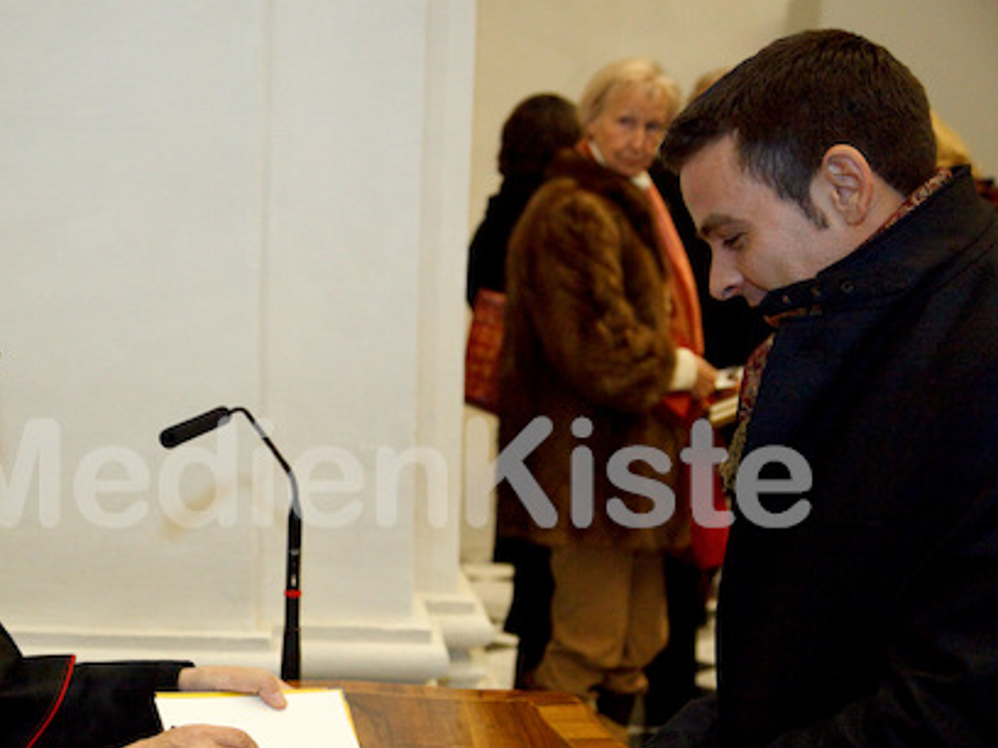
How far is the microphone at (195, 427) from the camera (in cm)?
250.9
